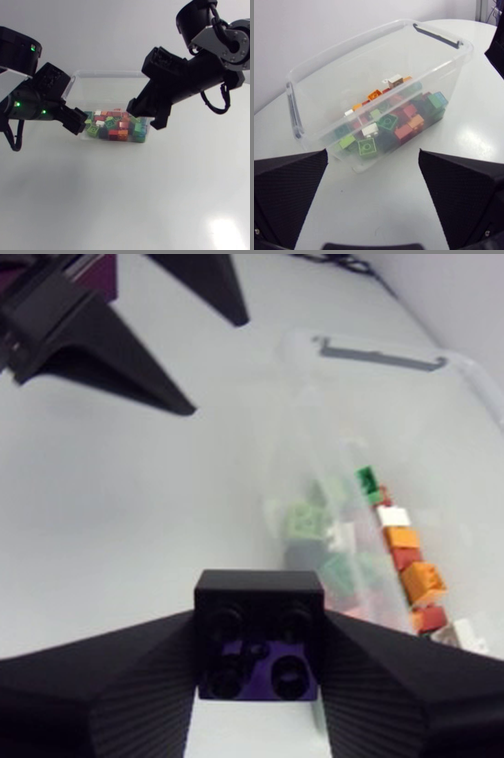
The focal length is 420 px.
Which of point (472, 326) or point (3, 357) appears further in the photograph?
point (472, 326)

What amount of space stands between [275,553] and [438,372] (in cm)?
21.5

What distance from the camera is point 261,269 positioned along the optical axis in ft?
2.32

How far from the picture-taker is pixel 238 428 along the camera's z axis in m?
0.45

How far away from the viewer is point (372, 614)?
18.1cm

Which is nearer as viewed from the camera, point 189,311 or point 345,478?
point 345,478

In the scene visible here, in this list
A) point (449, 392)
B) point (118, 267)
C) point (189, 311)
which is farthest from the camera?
point (118, 267)

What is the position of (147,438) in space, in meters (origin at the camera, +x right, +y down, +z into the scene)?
(-0.106, -0.069, 0.411)

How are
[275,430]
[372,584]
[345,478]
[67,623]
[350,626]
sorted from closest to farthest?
[350,626], [372,584], [345,478], [67,623], [275,430]

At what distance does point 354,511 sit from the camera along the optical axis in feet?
0.64

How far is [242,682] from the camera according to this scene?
9.4 cm

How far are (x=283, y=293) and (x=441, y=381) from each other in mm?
442

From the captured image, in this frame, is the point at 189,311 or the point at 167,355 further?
the point at 189,311

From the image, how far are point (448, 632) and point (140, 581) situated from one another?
0.26 m

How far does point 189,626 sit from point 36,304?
117 millimetres

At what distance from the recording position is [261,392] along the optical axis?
49.0 centimetres

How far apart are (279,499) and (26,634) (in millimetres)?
234

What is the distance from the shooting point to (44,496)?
0.35 metres

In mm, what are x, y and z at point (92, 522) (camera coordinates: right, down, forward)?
(-139, 14, 345)

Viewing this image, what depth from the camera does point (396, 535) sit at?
36.7 centimetres

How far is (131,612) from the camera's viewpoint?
31.0cm

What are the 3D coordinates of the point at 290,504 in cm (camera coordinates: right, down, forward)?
(3.0, -0.1, 32.0)

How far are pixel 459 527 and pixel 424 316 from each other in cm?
58.2
